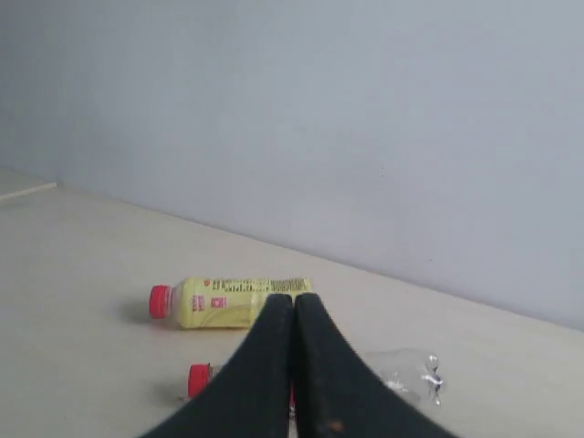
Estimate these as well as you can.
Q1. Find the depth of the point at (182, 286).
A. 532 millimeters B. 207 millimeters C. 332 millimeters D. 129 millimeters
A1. A

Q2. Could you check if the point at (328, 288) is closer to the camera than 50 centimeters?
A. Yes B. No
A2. B

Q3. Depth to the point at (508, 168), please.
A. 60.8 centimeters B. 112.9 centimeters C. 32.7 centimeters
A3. A

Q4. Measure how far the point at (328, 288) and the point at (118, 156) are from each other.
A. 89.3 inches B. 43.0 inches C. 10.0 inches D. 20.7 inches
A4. D

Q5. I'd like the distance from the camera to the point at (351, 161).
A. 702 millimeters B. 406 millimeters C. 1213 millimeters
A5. A

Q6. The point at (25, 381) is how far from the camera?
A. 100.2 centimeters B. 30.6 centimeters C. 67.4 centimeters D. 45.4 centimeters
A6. D

